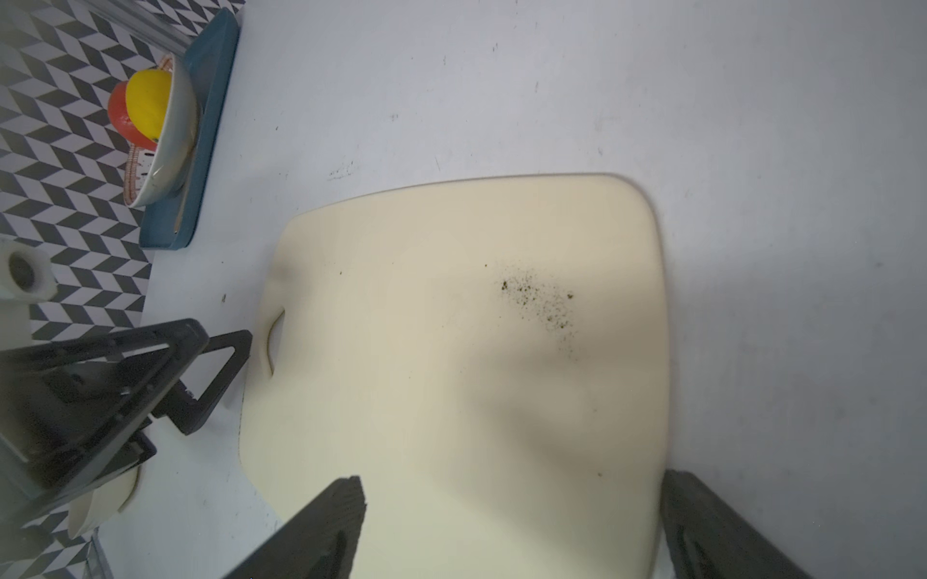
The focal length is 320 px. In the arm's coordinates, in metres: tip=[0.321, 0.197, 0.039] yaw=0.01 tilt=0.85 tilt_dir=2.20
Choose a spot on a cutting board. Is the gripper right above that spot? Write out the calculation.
Cutting board: at (468, 372)
Going straight down, the gripper lands at: (525, 463)
Error right in the image ≈ -0.026 m
Error up in the image ≈ 0.029 m
Image right, in the arm's axes = (cos(yaw), sin(yaw)) = (cos(0.01), sin(0.01)) = (1.000, 0.010)
Image up, in the arm's axes = (-sin(yaw), cos(yaw)) = (-0.010, 1.000)
Move = error right × image right + error up × image up = -0.026 × (1.000, 0.010) + 0.029 × (-0.010, 1.000) = (-0.026, 0.029) m
Goal = tip + move = (0.321, 0.197) + (-0.026, 0.029) = (0.295, 0.226) m
Length of the move = √((-0.026)² + 0.029²) = 0.039 m
Lined up (within 0.02 m)? 0.039 ≥ 0.02, so no
